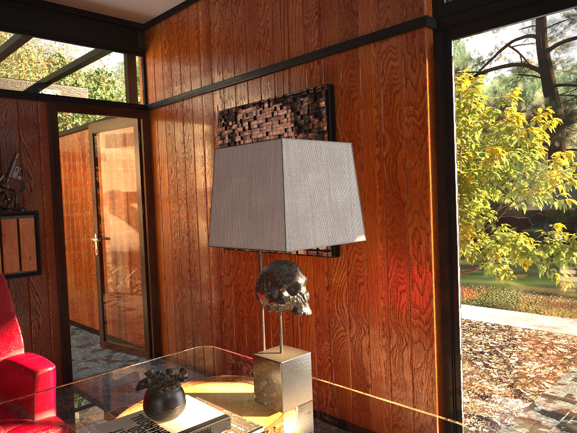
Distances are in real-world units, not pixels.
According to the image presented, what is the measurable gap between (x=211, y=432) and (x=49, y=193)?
8.76 feet

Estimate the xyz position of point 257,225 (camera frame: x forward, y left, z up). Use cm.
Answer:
(126, 8, -2)

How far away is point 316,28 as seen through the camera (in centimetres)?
259

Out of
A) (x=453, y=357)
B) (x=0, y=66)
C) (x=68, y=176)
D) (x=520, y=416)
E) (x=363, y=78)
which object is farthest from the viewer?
(x=68, y=176)

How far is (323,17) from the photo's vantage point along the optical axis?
2551 millimetres

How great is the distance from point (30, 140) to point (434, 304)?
2.69 meters

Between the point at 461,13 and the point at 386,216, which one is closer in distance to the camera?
the point at 461,13

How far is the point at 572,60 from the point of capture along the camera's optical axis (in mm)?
1828

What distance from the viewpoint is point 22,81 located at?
3233mm

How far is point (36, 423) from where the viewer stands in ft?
4.46

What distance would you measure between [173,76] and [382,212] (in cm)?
201

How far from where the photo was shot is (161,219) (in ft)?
12.4

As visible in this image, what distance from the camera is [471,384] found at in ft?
7.14

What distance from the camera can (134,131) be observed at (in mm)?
3870

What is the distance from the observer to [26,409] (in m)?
1.46

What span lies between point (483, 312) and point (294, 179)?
4.28 ft

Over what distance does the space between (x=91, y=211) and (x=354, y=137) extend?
3.13 m

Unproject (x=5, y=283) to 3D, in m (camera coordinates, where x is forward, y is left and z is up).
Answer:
(2.07, 1.17, -0.28)

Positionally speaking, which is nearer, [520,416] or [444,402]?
[520,416]

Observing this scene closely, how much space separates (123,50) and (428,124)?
8.30ft

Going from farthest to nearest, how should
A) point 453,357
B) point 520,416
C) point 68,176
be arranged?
point 68,176
point 453,357
point 520,416

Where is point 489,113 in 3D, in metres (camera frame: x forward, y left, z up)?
(2.05, -0.83, 0.42)
